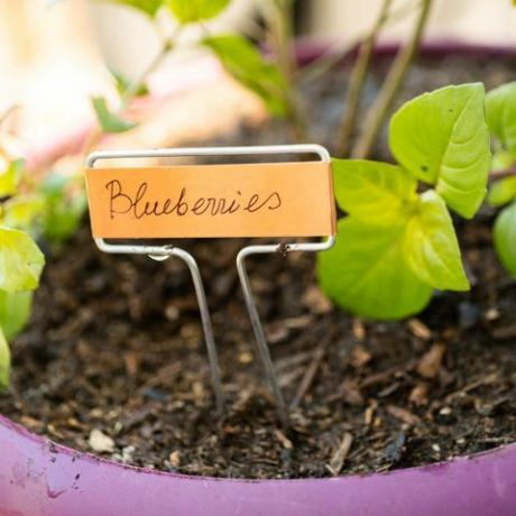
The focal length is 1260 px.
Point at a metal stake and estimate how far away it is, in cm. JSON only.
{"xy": [240, 256], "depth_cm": 43.8}
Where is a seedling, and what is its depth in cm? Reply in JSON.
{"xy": [403, 215], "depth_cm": 47.9}
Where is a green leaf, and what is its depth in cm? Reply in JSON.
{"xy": [445, 144], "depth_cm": 44.1}
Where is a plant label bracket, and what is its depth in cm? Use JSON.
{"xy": [215, 215], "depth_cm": 43.5}
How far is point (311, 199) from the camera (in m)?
0.427
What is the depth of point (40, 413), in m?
0.510
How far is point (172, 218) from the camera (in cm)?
44.0
